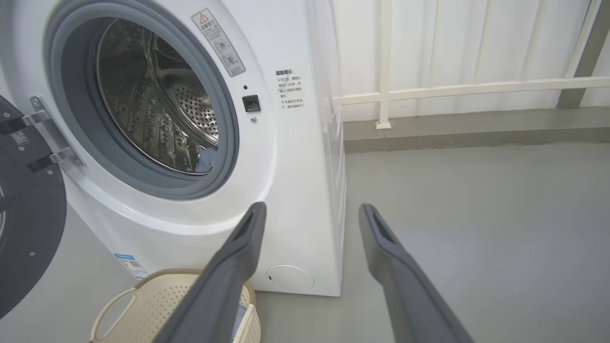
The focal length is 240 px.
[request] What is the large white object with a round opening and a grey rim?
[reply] A front-loading washing machine
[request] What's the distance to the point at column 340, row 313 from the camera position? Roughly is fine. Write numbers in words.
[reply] fifty centimetres
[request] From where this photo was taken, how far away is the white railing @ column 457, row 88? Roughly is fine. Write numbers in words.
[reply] ninety-five centimetres
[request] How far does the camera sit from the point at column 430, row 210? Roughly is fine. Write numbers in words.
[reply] seventy-one centimetres
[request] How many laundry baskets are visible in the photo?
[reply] One basket
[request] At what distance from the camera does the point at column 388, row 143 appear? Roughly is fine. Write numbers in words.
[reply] one hundred three centimetres
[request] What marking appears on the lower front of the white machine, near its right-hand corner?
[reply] A thin circular outline is visible on the lower front panel.
